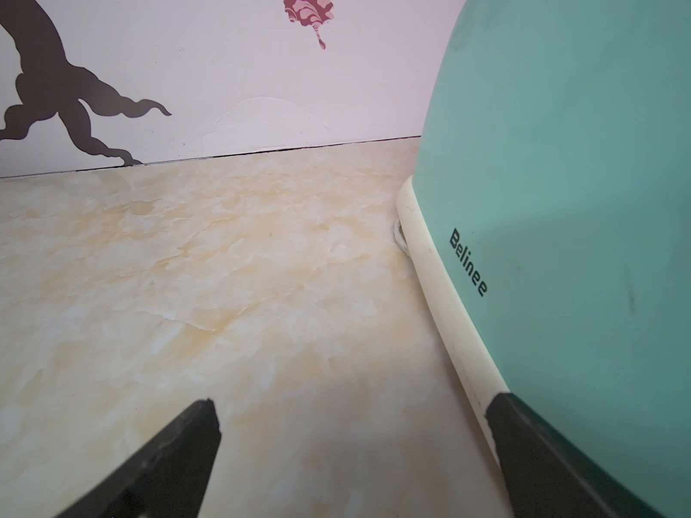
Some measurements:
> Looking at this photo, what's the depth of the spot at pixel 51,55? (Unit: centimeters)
The range from the camera to the spot at pixel 51,55 is 37.1 centimeters.
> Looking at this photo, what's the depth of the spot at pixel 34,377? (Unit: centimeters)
The range from the camera to the spot at pixel 34,377 is 20.5 centimeters.
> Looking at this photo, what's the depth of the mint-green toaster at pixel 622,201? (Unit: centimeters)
The range from the camera to the mint-green toaster at pixel 622,201 is 8.5 centimeters.
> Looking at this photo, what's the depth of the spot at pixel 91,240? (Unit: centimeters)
The range from the camera to the spot at pixel 91,240 is 30.4 centimeters.
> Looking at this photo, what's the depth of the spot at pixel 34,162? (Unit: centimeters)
The range from the camera to the spot at pixel 34,162 is 43.4 centimeters.
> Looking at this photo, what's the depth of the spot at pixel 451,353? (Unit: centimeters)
The range from the camera to the spot at pixel 451,353 is 17.7 centimeters.
